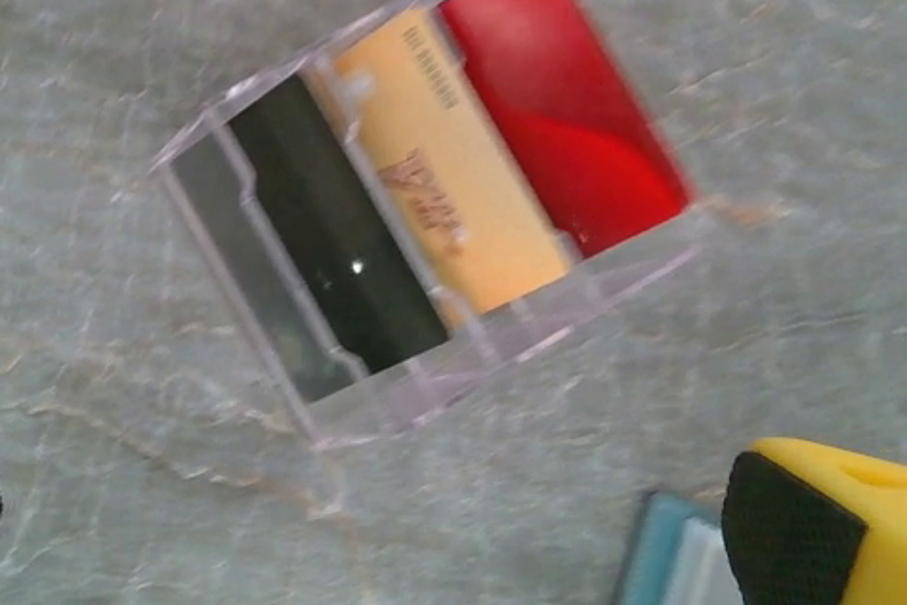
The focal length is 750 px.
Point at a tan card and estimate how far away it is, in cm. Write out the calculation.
Location: (434, 146)
Opposite edges: (371, 35), (519, 294)
Size in the image = √((519 - 371)² + (294 - 35)²) = 298 px
Real size ≈ 8.4 cm
Depth = focal length · real size / size in the image = 750 · 8.4 / 298 = 21.1 cm
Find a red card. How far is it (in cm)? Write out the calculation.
Location: (600, 172)
Opposite edges: (504, 137), (618, 70)
Size in the image = √((618 - 504)² + (137 - 70)²) = 132 px
Real size ≈ 3.6 cm
Depth = focal length · real size / size in the image = 750 · 3.6 / 132 = 20.5 cm
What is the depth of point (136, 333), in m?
0.229
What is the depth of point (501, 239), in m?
0.210
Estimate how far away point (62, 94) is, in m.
0.236
